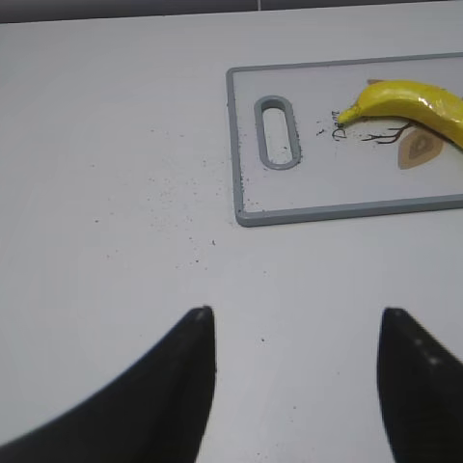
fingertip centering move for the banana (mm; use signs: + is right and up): [+131, +15]
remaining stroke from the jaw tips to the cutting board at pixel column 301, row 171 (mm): 338
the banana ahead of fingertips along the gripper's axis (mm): 375
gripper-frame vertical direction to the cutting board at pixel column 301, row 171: down
